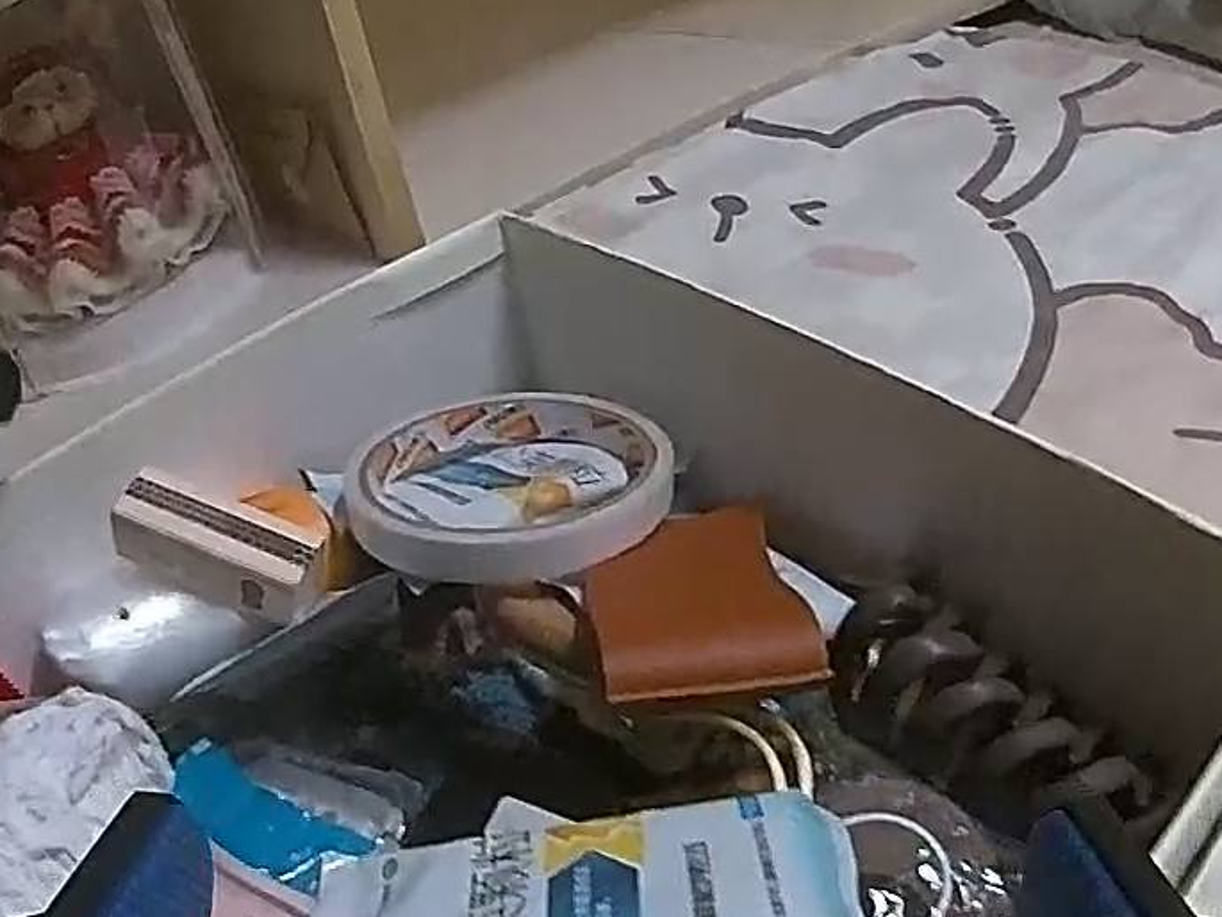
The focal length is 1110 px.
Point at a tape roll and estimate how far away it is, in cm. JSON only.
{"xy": [527, 482], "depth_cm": 30.6}
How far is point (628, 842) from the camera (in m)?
0.19
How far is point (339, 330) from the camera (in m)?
0.31
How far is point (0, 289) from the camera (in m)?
0.48
